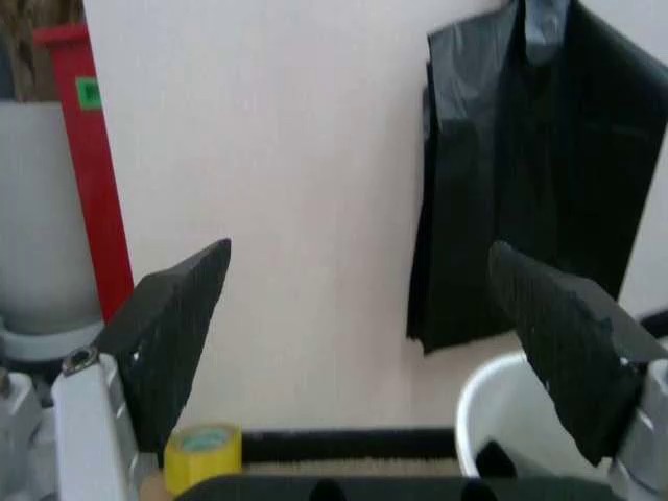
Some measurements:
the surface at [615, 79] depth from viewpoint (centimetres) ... 42
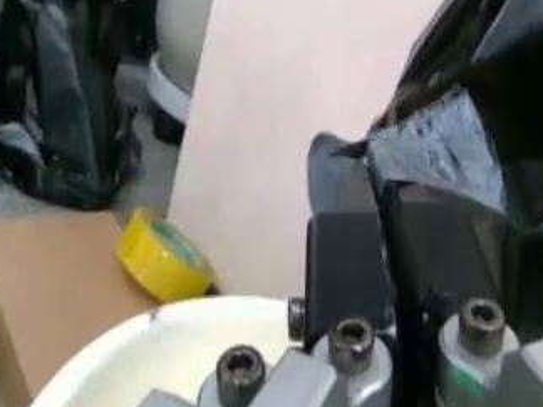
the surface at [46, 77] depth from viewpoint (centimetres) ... 90
